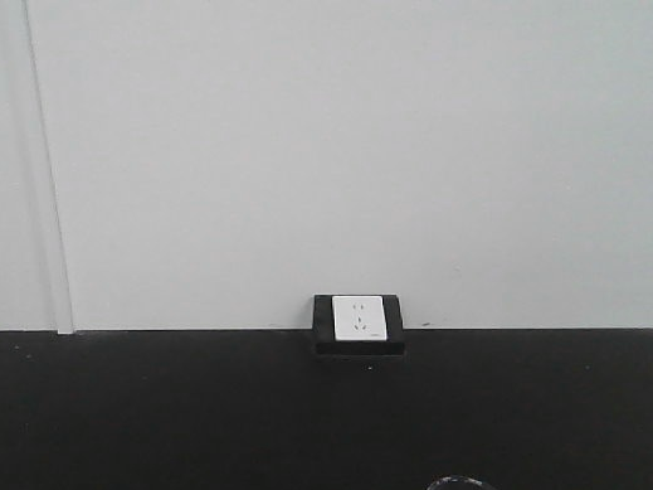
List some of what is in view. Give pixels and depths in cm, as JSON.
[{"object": "black socket housing box", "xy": [342, 324], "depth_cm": 102.8}]
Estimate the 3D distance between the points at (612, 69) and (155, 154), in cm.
70.1
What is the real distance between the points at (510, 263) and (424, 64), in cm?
37.0
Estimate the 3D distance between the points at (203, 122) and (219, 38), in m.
0.12
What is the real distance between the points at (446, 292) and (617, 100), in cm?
39.0
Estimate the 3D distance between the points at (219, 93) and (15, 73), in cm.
30.2
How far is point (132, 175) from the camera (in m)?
0.99
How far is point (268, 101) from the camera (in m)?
0.94
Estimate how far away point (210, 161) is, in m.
0.98
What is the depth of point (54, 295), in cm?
106.9
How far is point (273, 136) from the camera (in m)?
0.96
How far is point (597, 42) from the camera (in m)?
0.91
